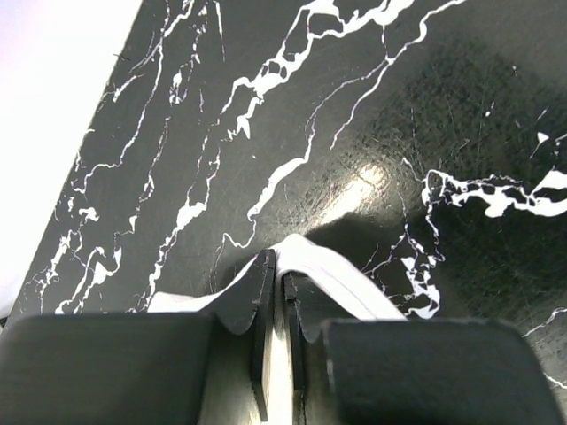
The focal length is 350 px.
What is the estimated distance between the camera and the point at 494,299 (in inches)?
5.95

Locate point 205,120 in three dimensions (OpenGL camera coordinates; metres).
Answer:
(-0.048, 0.057, -0.208)

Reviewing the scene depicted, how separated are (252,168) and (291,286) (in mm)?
105

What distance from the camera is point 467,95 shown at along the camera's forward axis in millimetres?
146

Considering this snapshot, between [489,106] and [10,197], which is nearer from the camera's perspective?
[489,106]

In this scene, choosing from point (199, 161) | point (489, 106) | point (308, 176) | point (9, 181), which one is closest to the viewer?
point (489, 106)

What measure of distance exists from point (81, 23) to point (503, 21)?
9.73 inches

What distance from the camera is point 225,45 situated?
7.70 inches

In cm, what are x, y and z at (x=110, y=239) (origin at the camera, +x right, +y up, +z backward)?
(-13.3, -1.8, -26.2)

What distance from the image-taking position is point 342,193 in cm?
17.6

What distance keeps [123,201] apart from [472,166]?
0.223 m

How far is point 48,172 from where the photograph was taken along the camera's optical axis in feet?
0.930

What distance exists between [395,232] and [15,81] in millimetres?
268

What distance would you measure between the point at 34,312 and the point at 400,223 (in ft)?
1.134

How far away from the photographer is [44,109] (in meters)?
0.256

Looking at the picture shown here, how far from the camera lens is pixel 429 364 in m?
0.032

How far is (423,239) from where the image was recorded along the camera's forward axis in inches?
6.35

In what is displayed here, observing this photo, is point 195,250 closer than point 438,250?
No

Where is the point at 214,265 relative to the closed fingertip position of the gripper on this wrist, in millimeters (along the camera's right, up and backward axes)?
(-43, -12, -70)

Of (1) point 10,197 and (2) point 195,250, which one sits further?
(1) point 10,197

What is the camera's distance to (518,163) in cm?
14.1

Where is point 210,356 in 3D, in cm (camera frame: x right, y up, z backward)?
(-1.0, -1.8, -4.4)

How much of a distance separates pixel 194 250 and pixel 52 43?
17.0 cm

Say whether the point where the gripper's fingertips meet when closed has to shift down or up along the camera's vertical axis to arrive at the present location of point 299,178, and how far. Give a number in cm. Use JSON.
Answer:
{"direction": "up", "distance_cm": 3.9}

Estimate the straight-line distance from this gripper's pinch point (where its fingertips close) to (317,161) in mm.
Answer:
60

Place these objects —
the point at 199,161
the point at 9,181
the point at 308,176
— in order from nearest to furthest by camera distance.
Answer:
the point at 308,176 < the point at 199,161 < the point at 9,181

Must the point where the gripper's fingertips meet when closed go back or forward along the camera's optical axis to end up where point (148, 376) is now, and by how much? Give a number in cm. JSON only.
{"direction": "back", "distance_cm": 11.5}
